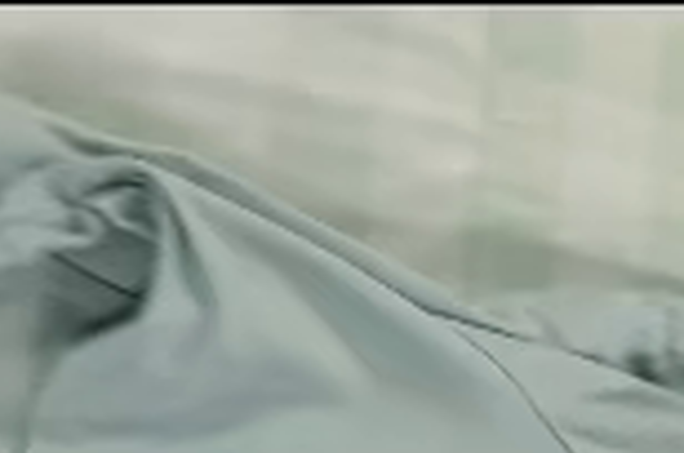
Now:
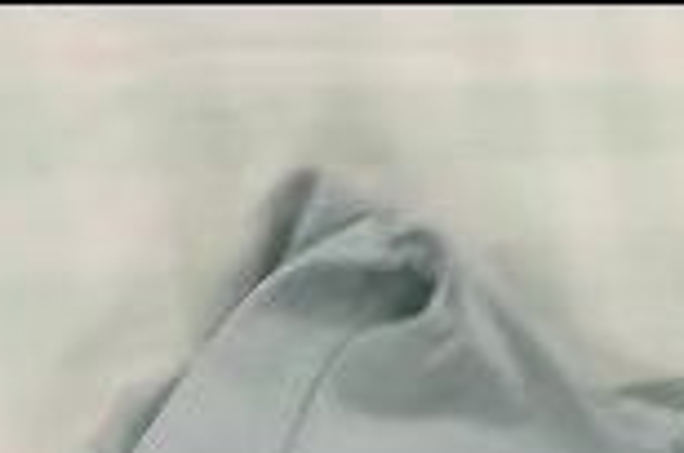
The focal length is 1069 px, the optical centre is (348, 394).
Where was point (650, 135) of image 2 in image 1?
out of view
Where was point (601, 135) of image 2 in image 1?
out of view
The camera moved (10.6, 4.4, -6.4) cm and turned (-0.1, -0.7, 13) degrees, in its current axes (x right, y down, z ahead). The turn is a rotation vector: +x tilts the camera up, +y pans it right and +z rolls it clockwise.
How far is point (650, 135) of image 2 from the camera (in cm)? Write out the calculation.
Same point in image 1: out of view, so can't triangulate
Depth ≈ 54.3 cm
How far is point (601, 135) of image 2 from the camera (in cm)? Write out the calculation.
Same point in image 1: out of view, so can't triangulate
Depth ≈ 53.0 cm
